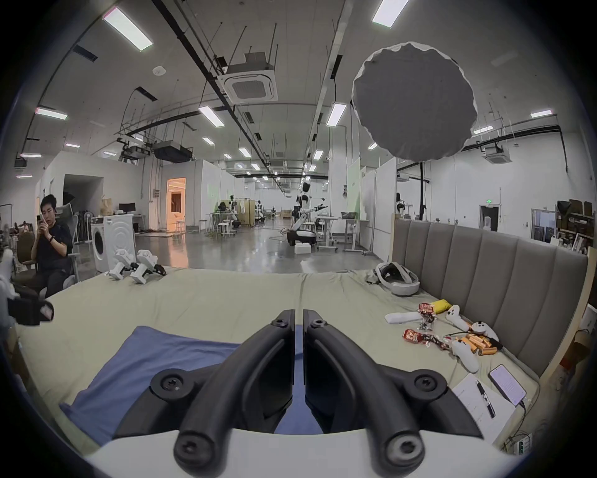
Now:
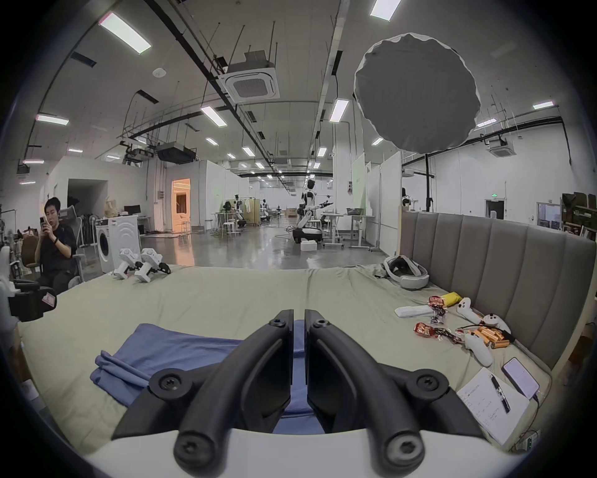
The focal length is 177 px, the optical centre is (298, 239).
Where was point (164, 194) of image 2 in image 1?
[159, 193]
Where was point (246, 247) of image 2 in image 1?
[240, 248]
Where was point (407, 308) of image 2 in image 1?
[397, 314]
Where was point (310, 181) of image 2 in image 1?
[305, 184]
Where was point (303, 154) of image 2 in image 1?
[300, 156]
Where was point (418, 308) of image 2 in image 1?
[407, 314]
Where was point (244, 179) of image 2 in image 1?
[239, 179]
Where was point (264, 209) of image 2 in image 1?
[259, 210]
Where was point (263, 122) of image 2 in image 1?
[260, 124]
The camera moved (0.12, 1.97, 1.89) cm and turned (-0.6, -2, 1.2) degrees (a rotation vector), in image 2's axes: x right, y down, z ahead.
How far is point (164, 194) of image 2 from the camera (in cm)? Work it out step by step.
Same point in image 1: (159, 193)
Lens distortion: too large to triangulate
Depth by eye: about 624.7 cm
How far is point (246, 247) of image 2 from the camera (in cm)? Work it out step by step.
Same point in image 1: (240, 248)
Lens distortion: small
With the camera's turn undone = (240, 248) rotated by (0.6, 2, -1.2) degrees = (247, 247)
Disparity in x = 247 - 246 = 1 px, too small to triangulate
Depth by eye: about 417.5 cm
